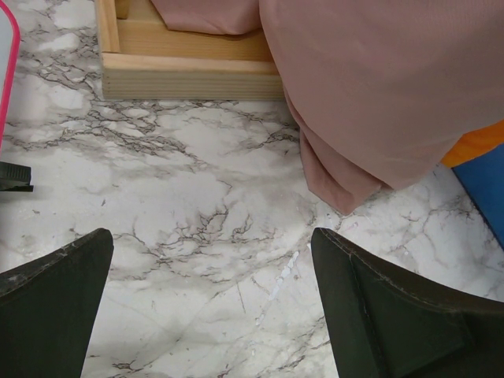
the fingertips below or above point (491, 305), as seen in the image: Above.
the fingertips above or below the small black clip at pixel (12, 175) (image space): Below.
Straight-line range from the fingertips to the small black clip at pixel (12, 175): 189 millimeters.
